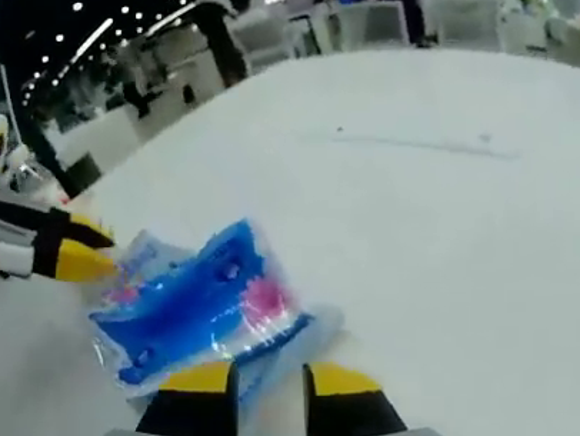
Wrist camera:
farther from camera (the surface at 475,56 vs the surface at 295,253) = the surface at 475,56
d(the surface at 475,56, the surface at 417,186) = 643mm
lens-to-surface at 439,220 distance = 229mm
